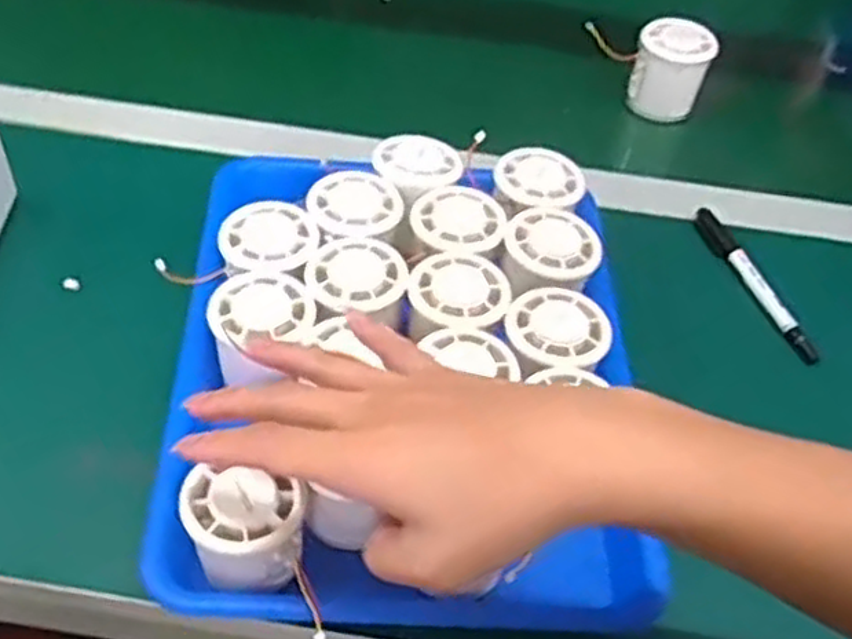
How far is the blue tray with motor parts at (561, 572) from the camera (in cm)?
51.6
